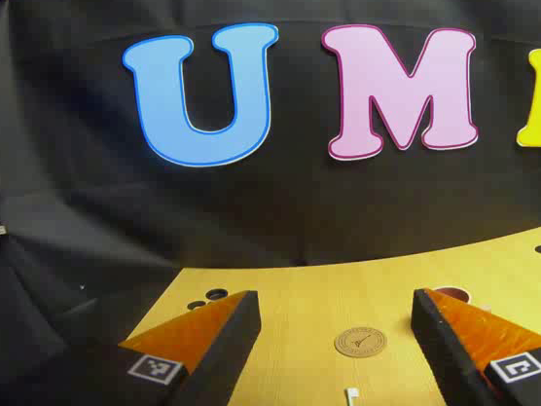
<question>What's the 3D distance the point at (193, 134) to the point at (157, 188)? A rough figure will do.</question>
<answer>Roughly 18 cm in a straight line.</answer>
<question>Work out whether the point at (334, 67) or the point at (157, 188) is the more distant one.</question>
<answer>That's the point at (157, 188).</answer>
<question>Distance of the point seen at (297, 306) from the lens? A rough figure will do.</question>
<answer>It's about 63 cm away.</answer>
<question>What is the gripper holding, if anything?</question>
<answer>Nothing clearly visible</answer>
<question>how far the point at (218, 314) from the point seen at (297, 306)
A rough figure will do.</question>
<answer>That's roughly 54 cm.</answer>
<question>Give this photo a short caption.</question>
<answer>Robot gripper over a wooden table</answer>
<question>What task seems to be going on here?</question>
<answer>Unclear; perhaps about to pick something up from the table</answer>
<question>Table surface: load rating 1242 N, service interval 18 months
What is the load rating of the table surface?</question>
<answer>1242 N</answer>
